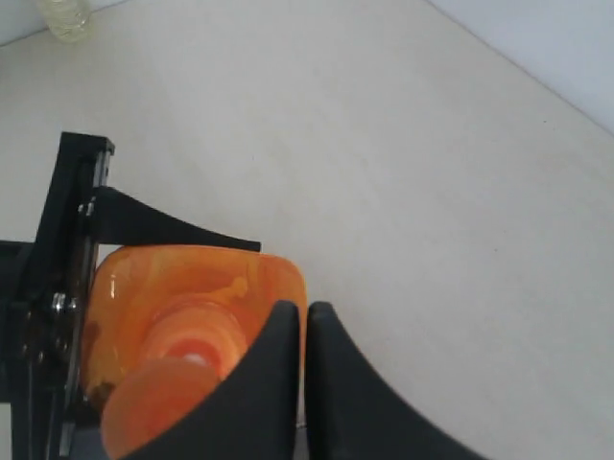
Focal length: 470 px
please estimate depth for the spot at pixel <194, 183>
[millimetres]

470

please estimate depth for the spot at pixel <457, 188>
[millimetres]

439

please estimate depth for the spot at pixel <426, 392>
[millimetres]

342

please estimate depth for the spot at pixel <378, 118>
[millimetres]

497

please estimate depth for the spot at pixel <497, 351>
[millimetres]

354

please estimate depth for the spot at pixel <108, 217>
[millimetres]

212

